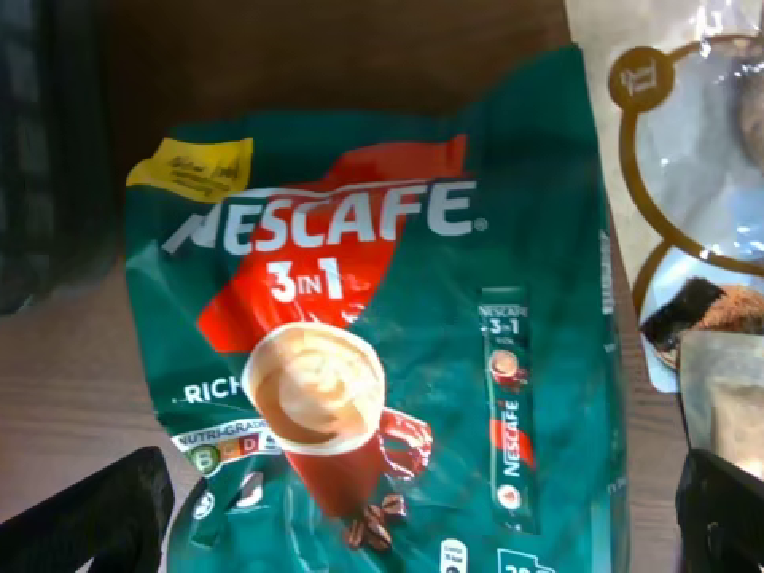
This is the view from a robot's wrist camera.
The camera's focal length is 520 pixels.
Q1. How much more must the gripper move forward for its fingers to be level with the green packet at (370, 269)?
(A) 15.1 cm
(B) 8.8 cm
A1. B

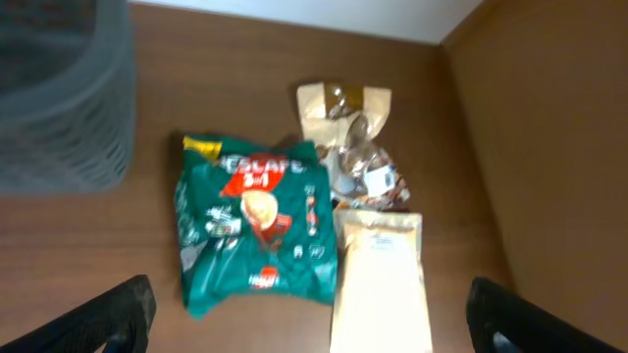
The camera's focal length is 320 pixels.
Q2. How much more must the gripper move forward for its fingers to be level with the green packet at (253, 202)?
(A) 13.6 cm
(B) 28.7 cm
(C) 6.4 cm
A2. B

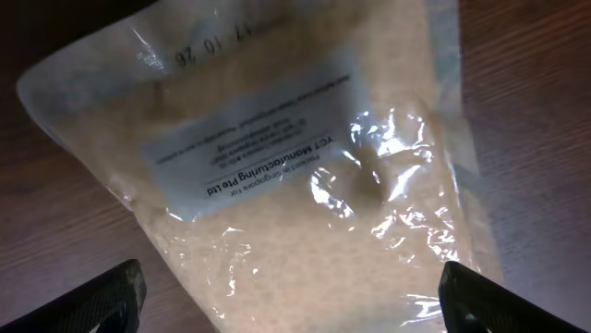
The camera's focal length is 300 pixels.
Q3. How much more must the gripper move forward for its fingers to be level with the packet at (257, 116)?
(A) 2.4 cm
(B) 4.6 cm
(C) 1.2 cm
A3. A

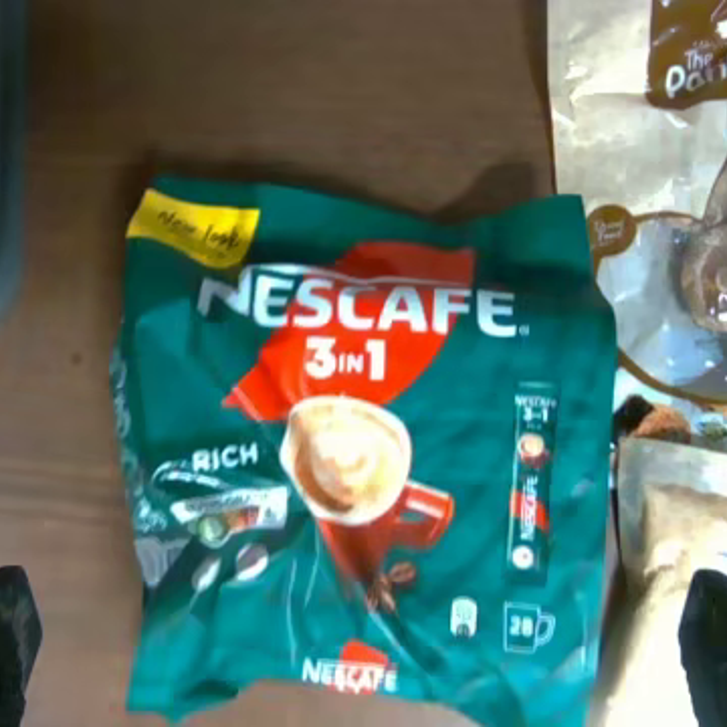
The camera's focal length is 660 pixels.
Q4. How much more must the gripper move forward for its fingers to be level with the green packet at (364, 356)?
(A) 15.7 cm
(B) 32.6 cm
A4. A

